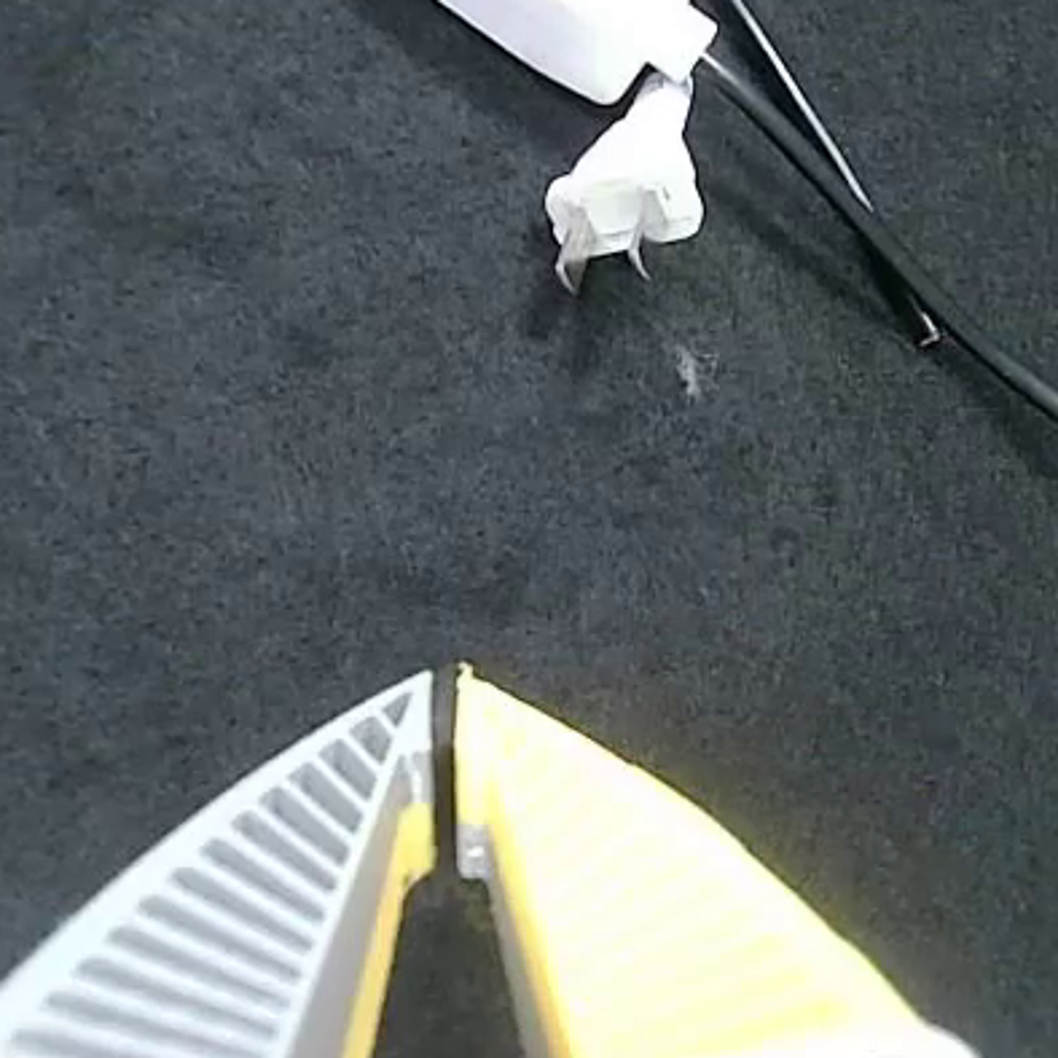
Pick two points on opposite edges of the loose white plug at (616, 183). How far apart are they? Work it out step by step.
Physical size ≈ 2.3 cm
Opposite edges: (549, 190), (694, 176)
Size in pixels = sqrt((694 - 549)^2 + (190 - 176)^2) = 146 px
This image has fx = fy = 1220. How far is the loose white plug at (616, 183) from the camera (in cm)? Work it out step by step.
Distance = focal length * physical size / size in pixels = 1220 * 2.3 / 146 = 19.2 cm
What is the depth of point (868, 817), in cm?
18.9
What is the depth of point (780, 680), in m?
0.191
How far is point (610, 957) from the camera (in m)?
0.089
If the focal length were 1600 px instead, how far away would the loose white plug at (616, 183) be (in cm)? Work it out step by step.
Distance = focal length * physical size / size in pixels = 1600 * 2.3 / 146 = 25.2 cm
